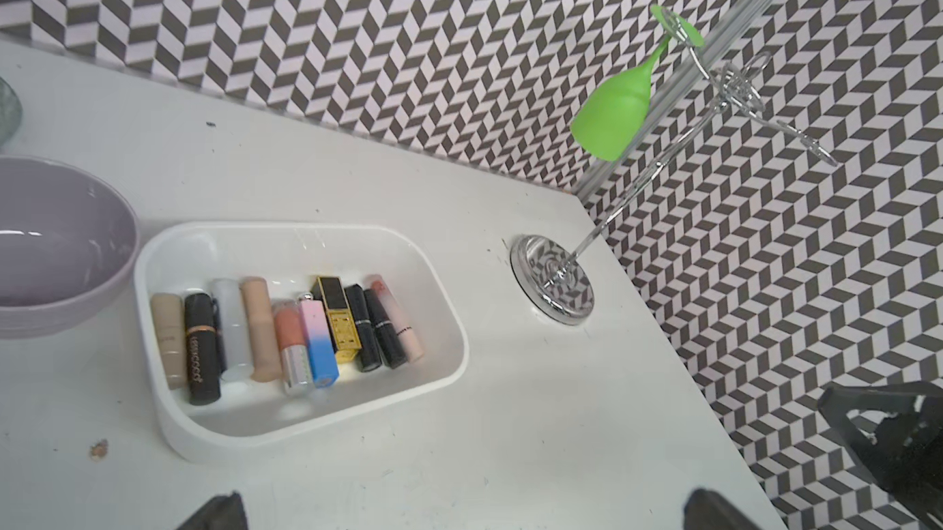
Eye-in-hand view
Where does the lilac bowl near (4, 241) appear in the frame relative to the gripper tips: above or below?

Above

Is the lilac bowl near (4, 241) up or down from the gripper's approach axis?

Down

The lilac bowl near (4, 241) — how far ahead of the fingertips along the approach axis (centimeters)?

22.6 centimeters

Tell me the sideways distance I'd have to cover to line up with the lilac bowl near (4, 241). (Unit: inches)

Left 12.2 inches

